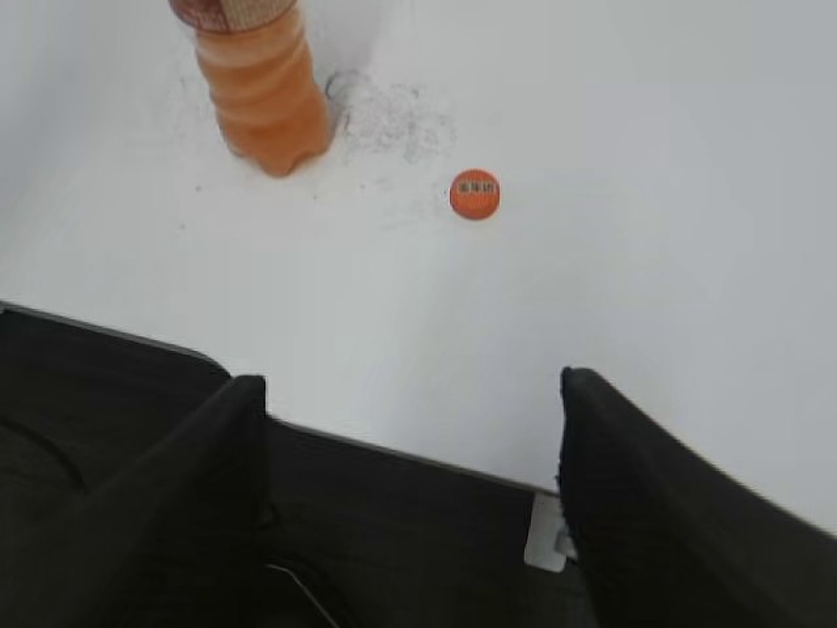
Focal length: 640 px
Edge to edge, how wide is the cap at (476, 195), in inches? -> about 1.1 in
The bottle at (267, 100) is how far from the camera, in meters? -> about 0.324 m
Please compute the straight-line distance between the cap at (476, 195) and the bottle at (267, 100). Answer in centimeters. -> about 12.3 cm
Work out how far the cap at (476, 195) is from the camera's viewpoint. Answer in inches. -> about 14.3 in
